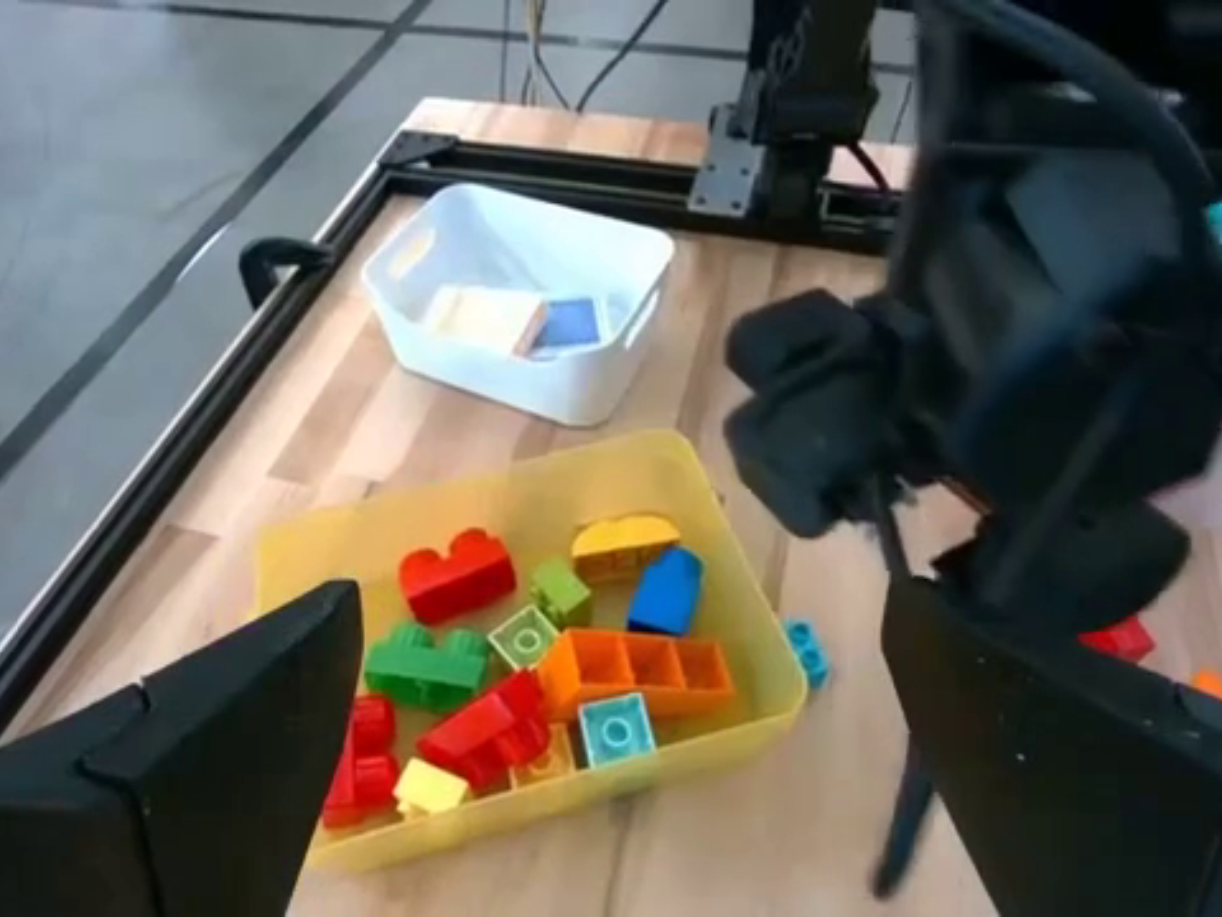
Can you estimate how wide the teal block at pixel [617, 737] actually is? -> 3.2cm.
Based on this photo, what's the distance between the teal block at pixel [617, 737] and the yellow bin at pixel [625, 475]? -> 16.2cm.
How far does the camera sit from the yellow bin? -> 50.2cm.
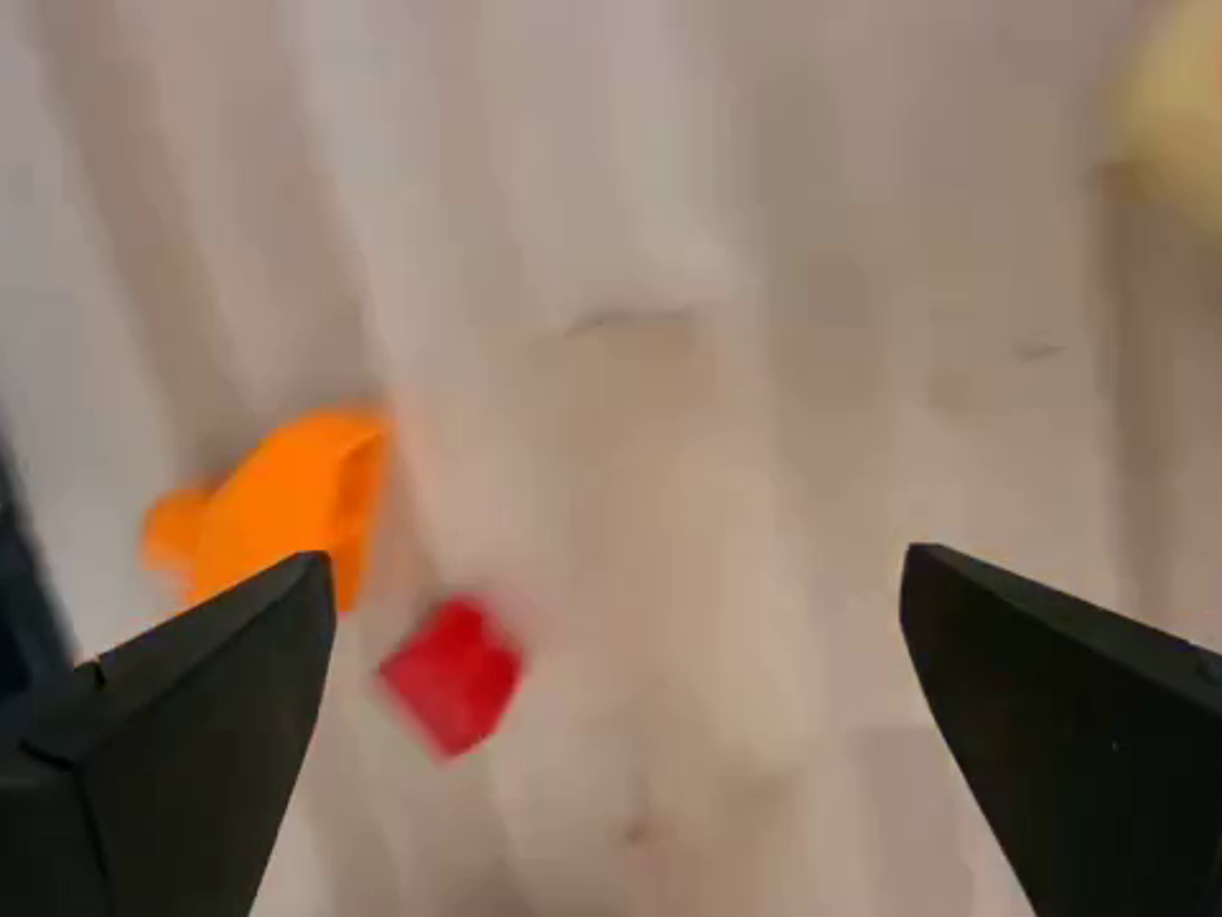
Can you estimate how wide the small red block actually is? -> 3.6cm.
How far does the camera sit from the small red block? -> 21.9cm.
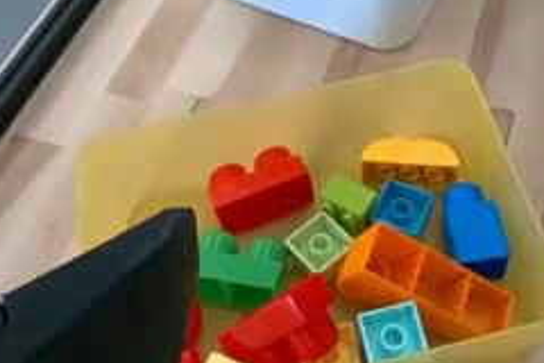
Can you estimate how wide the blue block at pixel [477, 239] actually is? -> 3.6cm.
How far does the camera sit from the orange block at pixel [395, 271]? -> 41.8cm.
